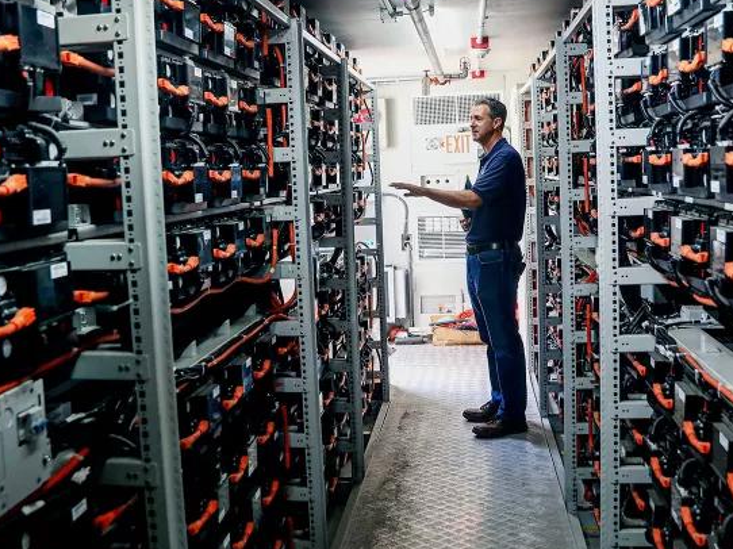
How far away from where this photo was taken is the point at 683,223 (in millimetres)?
2317

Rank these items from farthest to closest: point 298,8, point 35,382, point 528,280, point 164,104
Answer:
point 528,280, point 298,8, point 164,104, point 35,382

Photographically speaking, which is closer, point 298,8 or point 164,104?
point 164,104

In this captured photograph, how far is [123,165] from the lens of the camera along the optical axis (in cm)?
185

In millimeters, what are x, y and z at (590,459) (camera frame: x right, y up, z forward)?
(1145, -942, 4064)

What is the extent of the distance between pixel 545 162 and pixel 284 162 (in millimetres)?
2412

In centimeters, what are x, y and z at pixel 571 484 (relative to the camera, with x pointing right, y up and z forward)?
(106, -109, 412)

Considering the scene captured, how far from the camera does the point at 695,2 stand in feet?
7.23

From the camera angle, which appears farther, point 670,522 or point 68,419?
point 670,522

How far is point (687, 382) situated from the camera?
2420mm

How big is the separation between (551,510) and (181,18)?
3.08 meters

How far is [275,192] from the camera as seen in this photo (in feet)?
11.2

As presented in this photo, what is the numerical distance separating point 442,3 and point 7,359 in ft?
16.5

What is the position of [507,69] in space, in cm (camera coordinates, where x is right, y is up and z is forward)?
(171, 248, 936)

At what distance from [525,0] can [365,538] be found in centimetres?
403

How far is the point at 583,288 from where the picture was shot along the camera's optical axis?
12.2ft

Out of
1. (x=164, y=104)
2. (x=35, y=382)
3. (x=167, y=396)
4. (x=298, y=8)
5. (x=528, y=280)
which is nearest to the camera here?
(x=35, y=382)

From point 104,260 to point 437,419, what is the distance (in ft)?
13.2

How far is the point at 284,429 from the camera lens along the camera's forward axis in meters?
3.30

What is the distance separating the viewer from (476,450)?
497 cm

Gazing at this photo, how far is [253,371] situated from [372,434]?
7.93ft

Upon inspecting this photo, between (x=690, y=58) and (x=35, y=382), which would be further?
(x=690, y=58)

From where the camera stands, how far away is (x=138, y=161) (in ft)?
6.02
